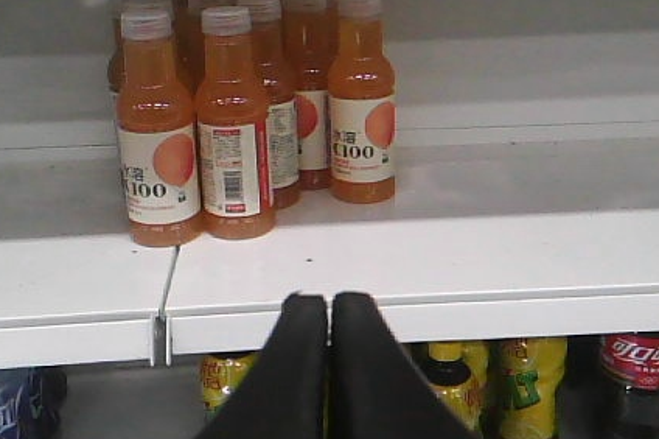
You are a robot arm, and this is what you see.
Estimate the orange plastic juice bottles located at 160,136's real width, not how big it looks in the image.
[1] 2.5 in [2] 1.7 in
1
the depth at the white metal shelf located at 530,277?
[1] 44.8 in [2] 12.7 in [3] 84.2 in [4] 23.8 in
4
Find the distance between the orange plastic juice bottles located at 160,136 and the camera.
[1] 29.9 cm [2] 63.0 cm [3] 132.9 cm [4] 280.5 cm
2
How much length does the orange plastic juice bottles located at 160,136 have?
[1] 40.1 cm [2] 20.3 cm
2
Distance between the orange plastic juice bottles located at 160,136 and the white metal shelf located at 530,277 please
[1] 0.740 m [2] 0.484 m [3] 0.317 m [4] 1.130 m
3
